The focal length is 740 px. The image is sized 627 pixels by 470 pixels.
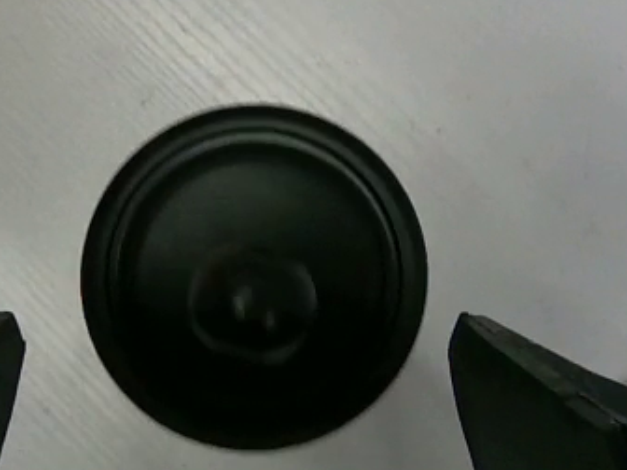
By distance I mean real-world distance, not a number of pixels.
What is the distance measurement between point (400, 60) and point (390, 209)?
12.5cm

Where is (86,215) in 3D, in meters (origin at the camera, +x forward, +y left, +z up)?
(0.230, 0.073, 0.006)

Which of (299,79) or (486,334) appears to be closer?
(486,334)

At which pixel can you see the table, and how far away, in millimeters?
(611, 8), 246 millimeters

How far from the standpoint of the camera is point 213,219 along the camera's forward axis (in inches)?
4.75

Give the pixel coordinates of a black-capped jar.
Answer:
(254, 276)

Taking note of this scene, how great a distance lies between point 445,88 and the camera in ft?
0.791

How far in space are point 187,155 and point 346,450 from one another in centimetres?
14.7

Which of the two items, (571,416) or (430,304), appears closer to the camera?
(571,416)

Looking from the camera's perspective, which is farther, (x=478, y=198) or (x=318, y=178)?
(x=478, y=198)

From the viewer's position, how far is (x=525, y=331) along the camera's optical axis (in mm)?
245

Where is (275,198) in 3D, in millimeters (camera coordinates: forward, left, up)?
(122, 7, 6)

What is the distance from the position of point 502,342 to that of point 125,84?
0.153 meters

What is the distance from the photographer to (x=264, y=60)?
235 mm

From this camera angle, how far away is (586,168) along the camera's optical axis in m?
0.246

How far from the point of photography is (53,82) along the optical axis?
8.98 inches

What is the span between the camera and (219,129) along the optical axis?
0.123m

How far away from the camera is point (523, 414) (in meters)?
0.114

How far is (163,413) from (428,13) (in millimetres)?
165
